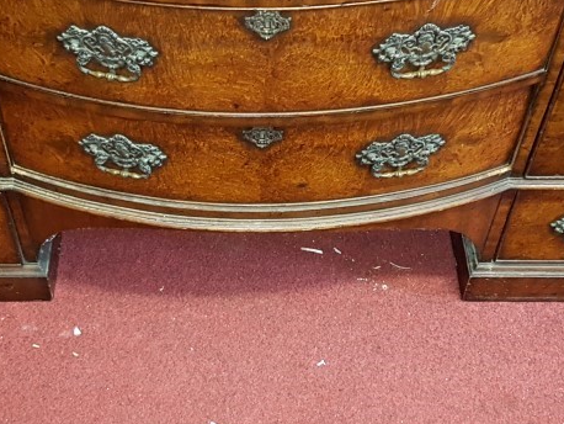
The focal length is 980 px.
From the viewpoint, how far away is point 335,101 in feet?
4.42

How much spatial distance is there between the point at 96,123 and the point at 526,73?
0.61 metres

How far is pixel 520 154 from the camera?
1.53 m

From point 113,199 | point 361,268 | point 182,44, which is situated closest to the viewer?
point 182,44

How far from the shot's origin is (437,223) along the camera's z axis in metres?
1.61

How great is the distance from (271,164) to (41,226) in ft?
1.40

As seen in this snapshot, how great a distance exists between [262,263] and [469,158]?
0.48 m

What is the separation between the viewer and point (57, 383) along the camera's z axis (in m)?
1.64

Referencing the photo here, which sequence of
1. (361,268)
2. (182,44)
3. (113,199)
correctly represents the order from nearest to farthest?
(182,44) < (113,199) < (361,268)

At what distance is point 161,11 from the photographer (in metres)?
1.21

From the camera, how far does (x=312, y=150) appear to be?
1.43 meters

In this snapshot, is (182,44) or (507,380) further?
(507,380)

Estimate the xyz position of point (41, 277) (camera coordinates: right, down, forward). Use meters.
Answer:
(-0.42, 0.11, 1.70)

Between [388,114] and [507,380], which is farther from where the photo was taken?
[507,380]

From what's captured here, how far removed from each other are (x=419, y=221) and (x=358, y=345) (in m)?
0.27

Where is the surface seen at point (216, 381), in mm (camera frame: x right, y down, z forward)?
(-111, 283, 1652)

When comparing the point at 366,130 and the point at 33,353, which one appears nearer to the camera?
the point at 366,130

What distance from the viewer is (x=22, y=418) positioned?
159 cm

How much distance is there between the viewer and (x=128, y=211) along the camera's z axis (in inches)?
60.2

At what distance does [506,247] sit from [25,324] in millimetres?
844

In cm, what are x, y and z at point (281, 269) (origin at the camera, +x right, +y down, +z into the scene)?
(0, 11, 182)

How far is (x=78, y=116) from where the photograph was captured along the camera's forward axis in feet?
4.59

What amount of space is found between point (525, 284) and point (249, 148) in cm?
62
